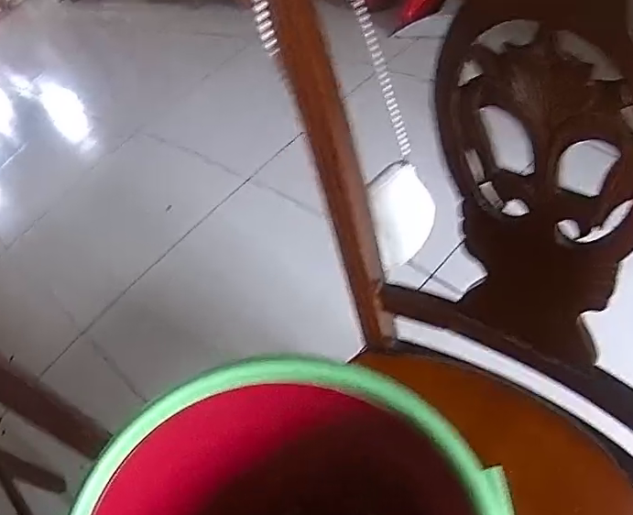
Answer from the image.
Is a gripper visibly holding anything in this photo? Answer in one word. No
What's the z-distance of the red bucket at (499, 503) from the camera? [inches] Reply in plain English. Maybe 9.6 inches.
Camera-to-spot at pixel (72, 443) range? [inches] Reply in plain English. About 36.8 inches.
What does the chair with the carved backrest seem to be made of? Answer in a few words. Dark brown wood
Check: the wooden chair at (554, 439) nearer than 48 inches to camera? Yes
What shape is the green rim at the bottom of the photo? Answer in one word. Round
